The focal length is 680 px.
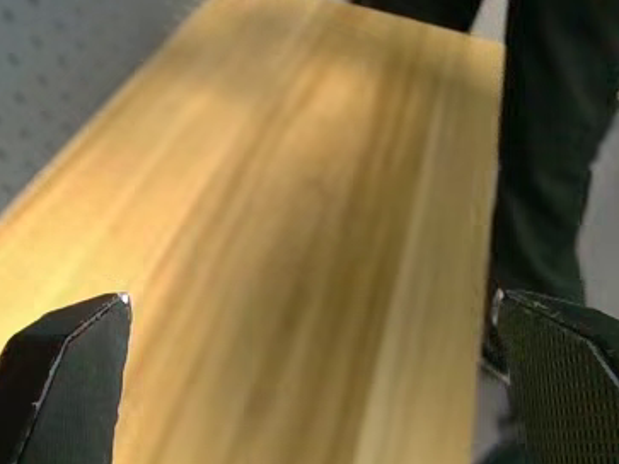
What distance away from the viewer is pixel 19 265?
0.337 m

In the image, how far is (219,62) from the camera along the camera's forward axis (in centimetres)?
52.5

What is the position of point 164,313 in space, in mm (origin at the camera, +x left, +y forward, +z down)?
(74, 336, 42)

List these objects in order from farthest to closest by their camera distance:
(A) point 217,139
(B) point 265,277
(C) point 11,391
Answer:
(A) point 217,139
(B) point 265,277
(C) point 11,391

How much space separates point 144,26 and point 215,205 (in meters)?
0.186

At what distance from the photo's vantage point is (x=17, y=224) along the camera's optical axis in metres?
0.359

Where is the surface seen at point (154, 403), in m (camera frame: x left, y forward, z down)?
(0.071, 0.298, 0.078)

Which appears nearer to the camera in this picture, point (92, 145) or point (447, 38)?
point (92, 145)

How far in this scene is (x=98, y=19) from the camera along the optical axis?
435mm

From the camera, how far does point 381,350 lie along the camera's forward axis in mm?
344

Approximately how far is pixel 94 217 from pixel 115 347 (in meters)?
0.294

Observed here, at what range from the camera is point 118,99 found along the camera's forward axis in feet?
1.525

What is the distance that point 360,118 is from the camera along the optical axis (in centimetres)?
49.9

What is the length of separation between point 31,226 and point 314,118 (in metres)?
0.217

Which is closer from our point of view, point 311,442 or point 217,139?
point 311,442

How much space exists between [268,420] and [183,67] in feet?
1.007

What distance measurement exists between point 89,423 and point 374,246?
0.326 metres

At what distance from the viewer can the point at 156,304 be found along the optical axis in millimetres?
339

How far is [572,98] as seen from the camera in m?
0.912

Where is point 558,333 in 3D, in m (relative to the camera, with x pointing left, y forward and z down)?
(-0.031, 0.087, 0.013)

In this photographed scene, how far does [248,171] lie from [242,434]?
187 mm

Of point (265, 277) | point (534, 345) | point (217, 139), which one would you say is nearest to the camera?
point (534, 345)

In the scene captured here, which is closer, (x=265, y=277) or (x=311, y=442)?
(x=311, y=442)
